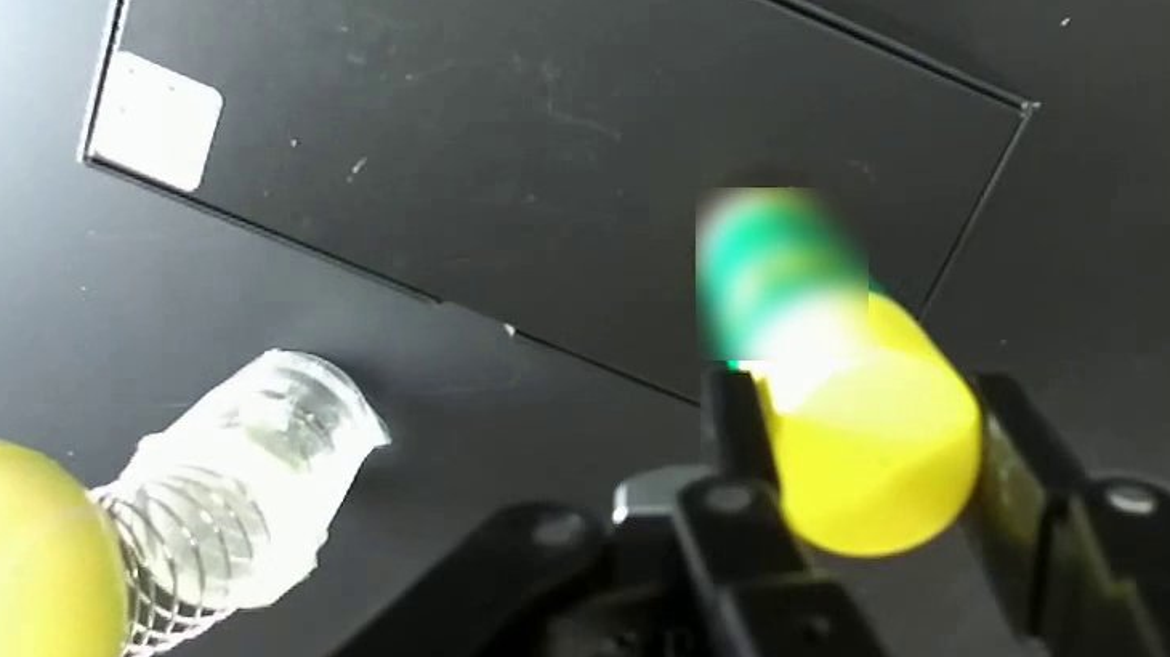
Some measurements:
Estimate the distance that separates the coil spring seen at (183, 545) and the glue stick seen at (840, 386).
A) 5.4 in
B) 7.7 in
B

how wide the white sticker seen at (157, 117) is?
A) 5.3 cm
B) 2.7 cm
B

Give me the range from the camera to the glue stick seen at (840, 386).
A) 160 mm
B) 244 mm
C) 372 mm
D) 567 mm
A

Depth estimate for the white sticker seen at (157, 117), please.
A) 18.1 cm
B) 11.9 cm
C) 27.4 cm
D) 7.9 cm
C

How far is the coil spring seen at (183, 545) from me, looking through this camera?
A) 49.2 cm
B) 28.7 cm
B

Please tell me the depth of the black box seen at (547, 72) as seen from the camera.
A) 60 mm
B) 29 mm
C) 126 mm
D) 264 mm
D

